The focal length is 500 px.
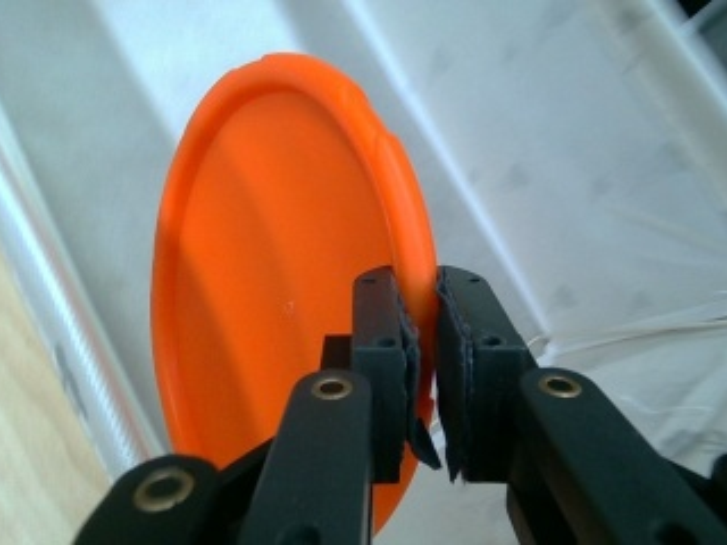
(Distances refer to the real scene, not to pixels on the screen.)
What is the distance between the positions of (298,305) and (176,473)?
0.12m

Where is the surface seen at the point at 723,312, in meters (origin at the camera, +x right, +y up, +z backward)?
(0.187, -0.021, -0.250)

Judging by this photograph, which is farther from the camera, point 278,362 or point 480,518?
point 480,518

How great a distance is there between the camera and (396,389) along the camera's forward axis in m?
0.08

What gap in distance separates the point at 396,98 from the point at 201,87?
147 mm

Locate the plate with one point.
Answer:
(282,273)

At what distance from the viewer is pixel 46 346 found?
0.27m

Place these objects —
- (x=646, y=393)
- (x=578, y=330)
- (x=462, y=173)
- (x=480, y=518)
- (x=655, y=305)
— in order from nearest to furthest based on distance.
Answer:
(x=646, y=393), (x=655, y=305), (x=480, y=518), (x=578, y=330), (x=462, y=173)

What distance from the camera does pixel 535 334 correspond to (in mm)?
369

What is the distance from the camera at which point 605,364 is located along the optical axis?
0.31 metres

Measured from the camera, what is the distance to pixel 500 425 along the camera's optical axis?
7.7cm

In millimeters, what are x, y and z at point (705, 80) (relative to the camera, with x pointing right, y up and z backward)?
(157, 88, -221)

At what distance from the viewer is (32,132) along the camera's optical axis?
29.4 centimetres

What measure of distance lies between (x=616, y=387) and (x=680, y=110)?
0.15 m

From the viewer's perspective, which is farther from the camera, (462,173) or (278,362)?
(462,173)

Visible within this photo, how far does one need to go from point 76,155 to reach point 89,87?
4.8cm

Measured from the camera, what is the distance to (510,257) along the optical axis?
1.235 ft

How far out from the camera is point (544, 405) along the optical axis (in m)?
0.06
